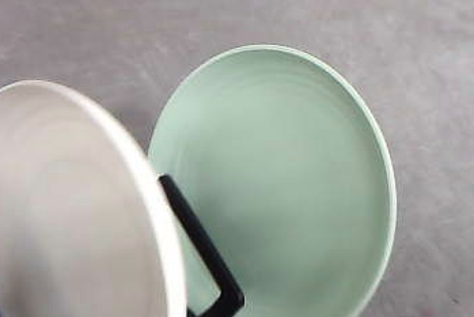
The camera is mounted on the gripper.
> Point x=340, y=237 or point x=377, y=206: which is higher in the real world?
Point x=377, y=206.
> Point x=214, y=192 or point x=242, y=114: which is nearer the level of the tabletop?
Point x=214, y=192.
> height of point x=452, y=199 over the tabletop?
0.0 cm.
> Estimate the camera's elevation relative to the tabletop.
41.7 cm.
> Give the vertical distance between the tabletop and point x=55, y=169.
12.2 cm.
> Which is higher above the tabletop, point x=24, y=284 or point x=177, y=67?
Point x=24, y=284.
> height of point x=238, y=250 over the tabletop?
5.3 cm.
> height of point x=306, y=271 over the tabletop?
9.0 cm.
